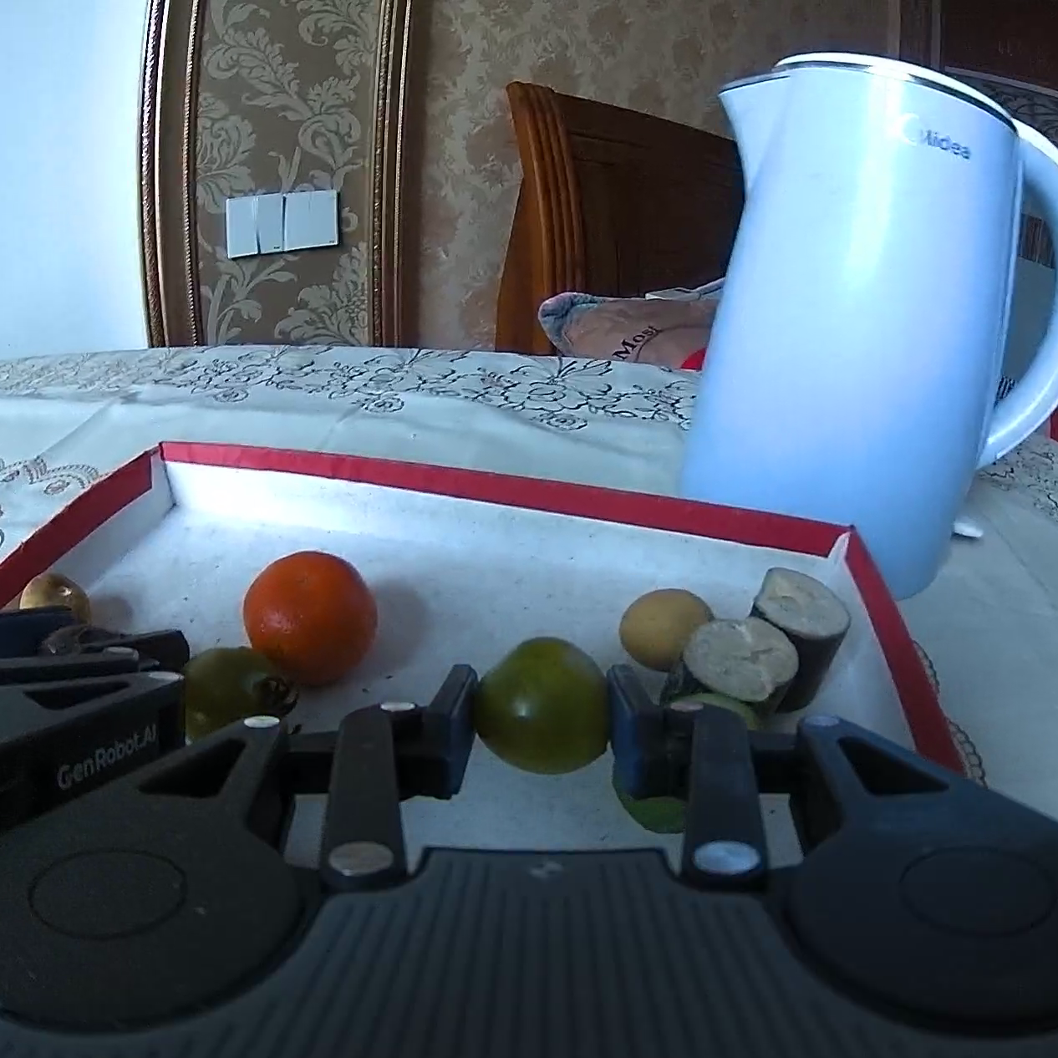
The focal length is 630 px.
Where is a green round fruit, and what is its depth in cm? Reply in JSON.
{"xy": [541, 707], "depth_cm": 12.7}
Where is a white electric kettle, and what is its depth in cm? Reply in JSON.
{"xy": [863, 335], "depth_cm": 22.0}
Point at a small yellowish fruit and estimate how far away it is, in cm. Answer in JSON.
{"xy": [660, 628], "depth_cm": 19.7}
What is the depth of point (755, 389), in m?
0.258
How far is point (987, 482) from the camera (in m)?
0.384
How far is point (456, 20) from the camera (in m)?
0.826
